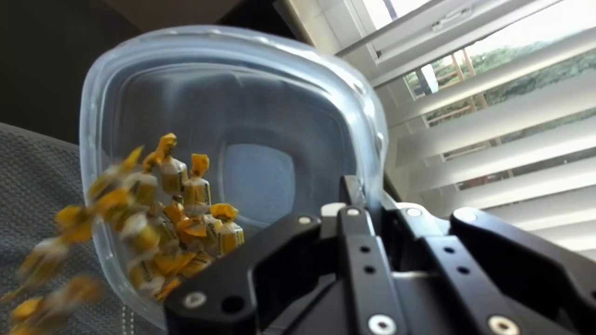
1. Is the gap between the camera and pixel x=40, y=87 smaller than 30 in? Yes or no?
Yes
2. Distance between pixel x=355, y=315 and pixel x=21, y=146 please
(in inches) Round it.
Close to 14 in.
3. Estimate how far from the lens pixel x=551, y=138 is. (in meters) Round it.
It's about 0.53 m away.
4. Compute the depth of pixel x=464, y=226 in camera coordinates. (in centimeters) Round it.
I'd estimate 12 cm.
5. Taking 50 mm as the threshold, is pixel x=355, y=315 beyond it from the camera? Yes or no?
Yes
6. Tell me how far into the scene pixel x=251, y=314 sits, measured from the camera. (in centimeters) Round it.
9 cm, roughly.
